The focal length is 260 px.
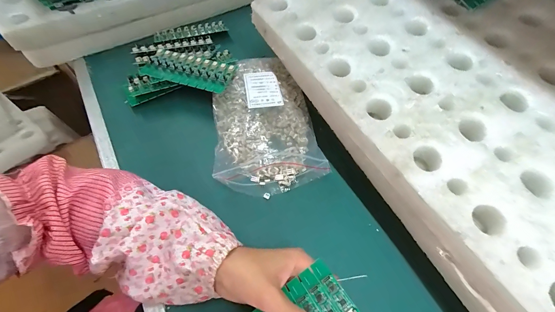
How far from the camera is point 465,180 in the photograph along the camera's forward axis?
232 millimetres

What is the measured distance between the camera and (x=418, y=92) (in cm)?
28.3

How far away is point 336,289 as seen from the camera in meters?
0.23

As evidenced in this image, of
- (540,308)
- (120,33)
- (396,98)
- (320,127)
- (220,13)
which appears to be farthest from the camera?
(220,13)

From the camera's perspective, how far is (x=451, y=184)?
23.2 centimetres

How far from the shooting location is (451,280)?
249mm

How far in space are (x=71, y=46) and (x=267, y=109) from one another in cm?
36.7

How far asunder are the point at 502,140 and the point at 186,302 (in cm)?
35.0

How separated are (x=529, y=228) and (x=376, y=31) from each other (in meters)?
0.26

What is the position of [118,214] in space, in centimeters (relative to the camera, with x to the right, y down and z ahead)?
(-16.1, 5.9, 25.8)

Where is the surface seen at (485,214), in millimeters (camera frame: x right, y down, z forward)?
(179, 51, 220)

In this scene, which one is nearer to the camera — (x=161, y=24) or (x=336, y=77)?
(x=336, y=77)

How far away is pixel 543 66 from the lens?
11.34 inches

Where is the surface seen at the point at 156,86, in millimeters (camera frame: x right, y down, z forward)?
(-189, -108, 398)

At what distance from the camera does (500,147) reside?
0.25 metres

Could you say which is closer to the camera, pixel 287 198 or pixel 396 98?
pixel 396 98

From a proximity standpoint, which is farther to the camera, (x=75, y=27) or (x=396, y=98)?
(x=75, y=27)

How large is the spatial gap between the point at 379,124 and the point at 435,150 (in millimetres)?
58

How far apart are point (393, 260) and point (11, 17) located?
666 millimetres

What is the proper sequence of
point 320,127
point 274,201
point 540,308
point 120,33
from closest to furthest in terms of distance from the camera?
point 540,308
point 274,201
point 320,127
point 120,33

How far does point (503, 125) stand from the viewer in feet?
0.84

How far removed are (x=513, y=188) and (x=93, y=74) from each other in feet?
1.99

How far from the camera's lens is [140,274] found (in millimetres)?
245
